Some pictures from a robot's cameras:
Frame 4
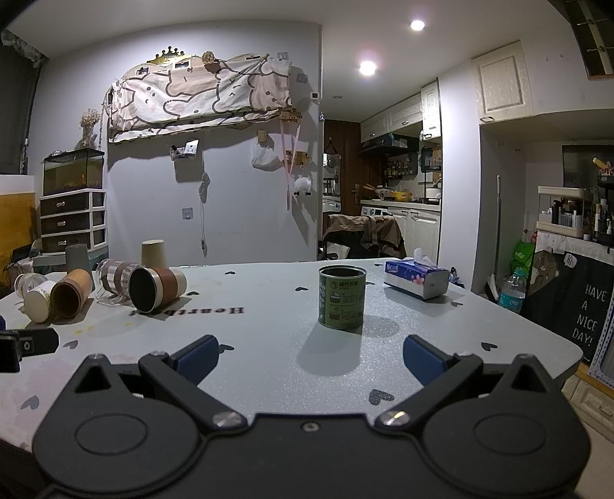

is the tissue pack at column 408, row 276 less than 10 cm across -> Yes
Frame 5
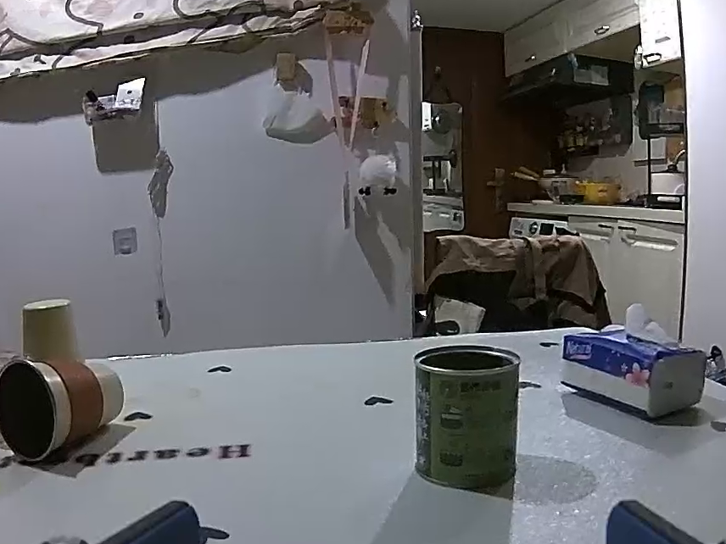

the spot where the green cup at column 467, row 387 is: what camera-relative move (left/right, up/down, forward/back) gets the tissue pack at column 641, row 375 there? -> Left 16.8 cm, down 0.2 cm and back 12.2 cm
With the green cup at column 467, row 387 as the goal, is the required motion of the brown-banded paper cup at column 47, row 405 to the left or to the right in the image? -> Right
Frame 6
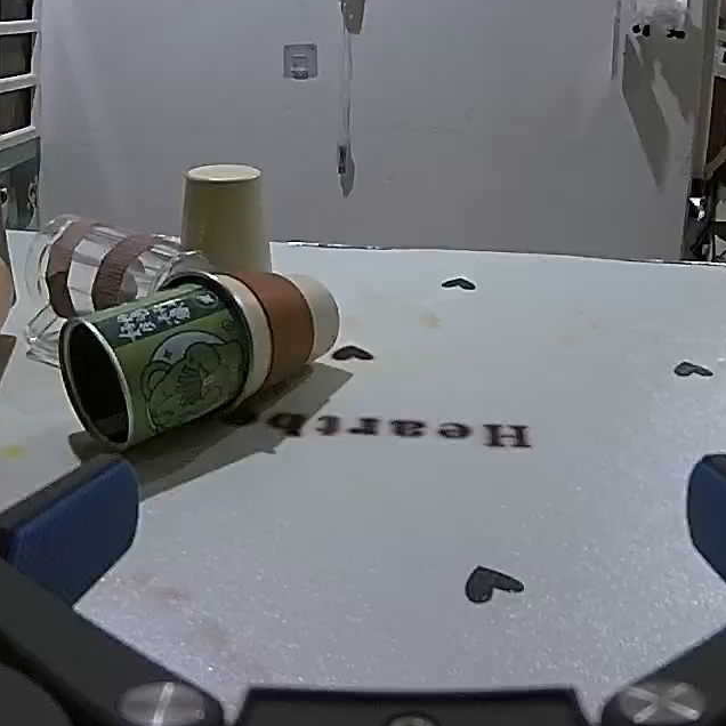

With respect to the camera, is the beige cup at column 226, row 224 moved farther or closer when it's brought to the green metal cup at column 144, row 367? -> Closer
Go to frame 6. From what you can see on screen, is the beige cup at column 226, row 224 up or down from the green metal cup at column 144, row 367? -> Up
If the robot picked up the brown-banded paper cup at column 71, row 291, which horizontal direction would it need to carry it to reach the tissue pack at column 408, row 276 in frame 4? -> Right
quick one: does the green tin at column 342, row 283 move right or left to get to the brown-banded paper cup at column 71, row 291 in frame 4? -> Left
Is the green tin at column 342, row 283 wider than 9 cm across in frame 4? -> No
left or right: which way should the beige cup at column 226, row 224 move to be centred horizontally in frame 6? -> Right
